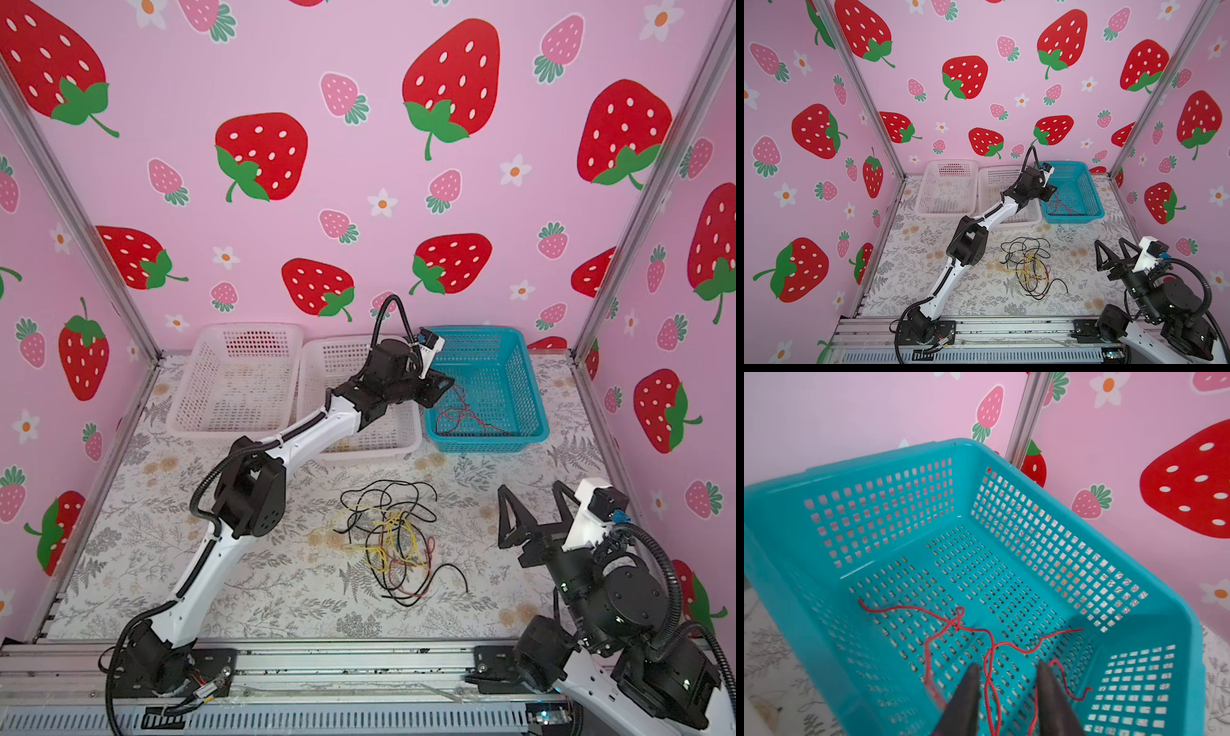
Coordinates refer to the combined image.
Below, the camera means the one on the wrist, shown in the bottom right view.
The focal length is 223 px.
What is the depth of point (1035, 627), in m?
0.277
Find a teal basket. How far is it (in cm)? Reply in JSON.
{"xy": [892, 453], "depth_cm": 24.1}
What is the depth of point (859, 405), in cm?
23.8
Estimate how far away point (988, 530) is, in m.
0.338
